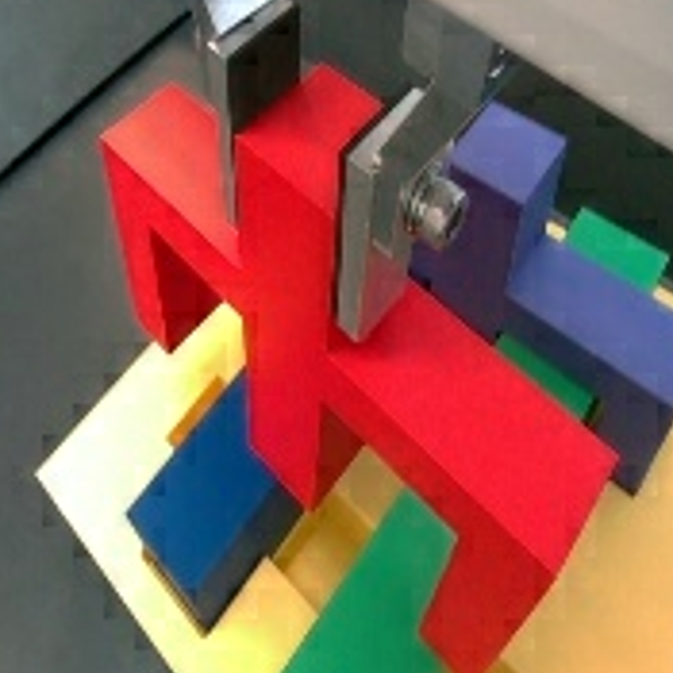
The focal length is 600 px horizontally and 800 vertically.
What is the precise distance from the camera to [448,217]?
0.117 metres

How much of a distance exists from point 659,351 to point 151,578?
0.194 meters

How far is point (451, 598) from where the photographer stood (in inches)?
6.25

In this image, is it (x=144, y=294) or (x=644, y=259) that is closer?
(x=144, y=294)

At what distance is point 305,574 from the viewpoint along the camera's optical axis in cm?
25.1

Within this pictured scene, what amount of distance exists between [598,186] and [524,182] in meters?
0.174

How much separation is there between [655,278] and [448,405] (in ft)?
0.484

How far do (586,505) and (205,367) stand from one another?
180 millimetres

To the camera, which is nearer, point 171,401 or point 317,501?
point 317,501

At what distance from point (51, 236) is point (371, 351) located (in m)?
0.324

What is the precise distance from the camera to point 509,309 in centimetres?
23.2

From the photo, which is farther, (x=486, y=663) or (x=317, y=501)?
(x=317, y=501)

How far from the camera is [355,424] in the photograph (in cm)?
15.3

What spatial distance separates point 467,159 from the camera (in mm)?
217

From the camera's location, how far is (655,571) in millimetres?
222

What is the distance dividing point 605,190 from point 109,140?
282mm

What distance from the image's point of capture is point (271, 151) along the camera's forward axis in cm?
13.4

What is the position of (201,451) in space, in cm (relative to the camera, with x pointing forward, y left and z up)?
(22.1, 5.1, -3.3)

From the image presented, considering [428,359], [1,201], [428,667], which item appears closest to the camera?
[428,359]

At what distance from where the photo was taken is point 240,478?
0.215m

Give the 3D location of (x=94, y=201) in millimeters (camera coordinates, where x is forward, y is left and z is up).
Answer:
(409, 170, 71)

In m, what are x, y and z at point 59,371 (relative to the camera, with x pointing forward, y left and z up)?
(0.343, 0.165, -0.015)

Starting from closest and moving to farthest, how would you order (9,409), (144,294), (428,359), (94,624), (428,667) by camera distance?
(428,359)
(428,667)
(144,294)
(94,624)
(9,409)
